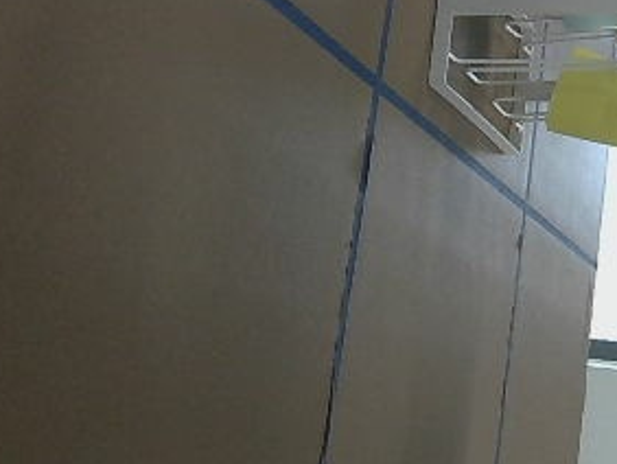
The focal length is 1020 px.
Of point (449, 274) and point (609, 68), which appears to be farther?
point (449, 274)

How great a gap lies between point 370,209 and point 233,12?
0.692 ft

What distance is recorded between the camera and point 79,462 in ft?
1.49

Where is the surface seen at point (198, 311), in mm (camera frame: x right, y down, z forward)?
(-54, 40, 523)

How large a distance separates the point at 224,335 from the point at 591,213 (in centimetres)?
90.8

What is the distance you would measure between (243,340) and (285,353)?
0.05m

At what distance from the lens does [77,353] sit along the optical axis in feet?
1.46

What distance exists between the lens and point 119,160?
45.9 cm

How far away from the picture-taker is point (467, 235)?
882mm

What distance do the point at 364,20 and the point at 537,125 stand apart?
45.2cm

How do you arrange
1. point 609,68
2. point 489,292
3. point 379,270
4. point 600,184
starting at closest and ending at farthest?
point 379,270
point 609,68
point 489,292
point 600,184

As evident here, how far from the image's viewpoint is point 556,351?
47.59 inches

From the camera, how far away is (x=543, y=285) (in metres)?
1.14

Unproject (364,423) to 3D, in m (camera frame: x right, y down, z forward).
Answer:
(0.039, 0.133, 0.713)

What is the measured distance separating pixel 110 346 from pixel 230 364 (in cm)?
10.2

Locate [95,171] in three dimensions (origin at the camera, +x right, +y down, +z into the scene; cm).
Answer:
(-8.9, -2.6, 44.7)

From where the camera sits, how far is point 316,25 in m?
0.61

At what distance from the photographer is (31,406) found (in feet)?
1.39

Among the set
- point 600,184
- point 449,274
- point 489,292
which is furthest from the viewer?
point 600,184

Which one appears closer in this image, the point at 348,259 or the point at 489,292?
the point at 348,259

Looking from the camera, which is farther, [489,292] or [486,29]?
[489,292]

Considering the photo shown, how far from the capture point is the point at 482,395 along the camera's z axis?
0.95m

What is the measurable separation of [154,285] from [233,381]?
9.4 centimetres
